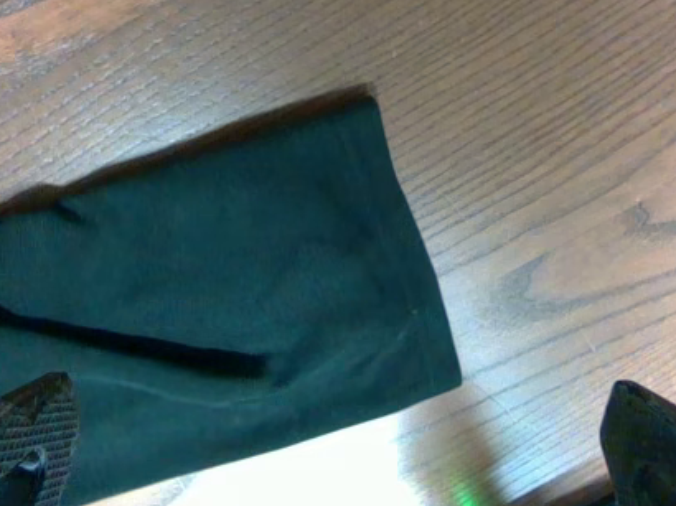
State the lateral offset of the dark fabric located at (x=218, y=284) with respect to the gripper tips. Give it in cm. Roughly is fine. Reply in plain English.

Compared with the fingertips, the dark fabric sits off to the side by 5 centimeters to the left.

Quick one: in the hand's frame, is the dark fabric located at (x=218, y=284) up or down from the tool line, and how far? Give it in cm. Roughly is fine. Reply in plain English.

In the gripper frame, the vertical correction needed to align with the dark fabric located at (x=218, y=284) is 5 centimeters down.

